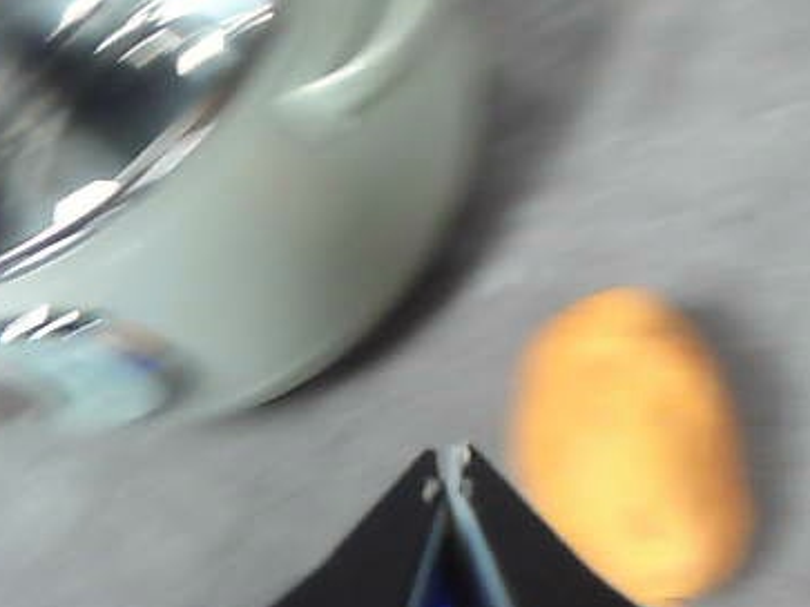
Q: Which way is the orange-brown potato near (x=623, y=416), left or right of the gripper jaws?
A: Right.
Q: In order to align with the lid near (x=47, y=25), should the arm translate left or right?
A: Left.
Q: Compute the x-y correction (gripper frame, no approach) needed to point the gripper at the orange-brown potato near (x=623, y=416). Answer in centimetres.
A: Right by 5.1 cm; down by 7.0 cm.
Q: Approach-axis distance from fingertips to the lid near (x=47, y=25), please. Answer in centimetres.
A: Around 33.9 cm.
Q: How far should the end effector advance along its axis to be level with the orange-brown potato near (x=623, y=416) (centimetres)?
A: Around 14.2 cm.
